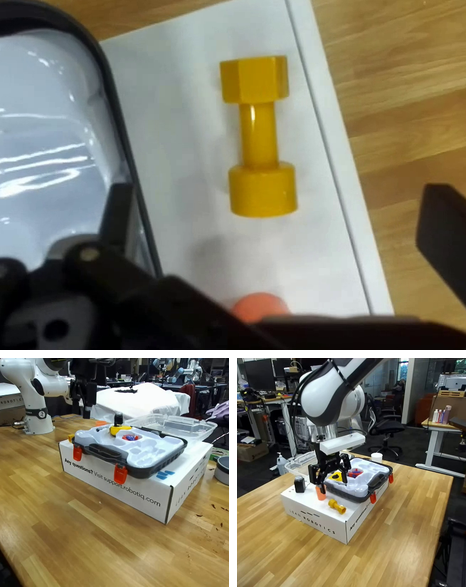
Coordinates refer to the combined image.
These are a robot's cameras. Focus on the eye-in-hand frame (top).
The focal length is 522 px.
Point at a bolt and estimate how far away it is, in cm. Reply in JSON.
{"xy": [260, 137], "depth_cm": 21.9}
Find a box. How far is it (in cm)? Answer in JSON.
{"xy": [182, 94], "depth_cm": 22.9}
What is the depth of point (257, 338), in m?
0.082
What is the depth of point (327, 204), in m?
0.243
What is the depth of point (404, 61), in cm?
34.2
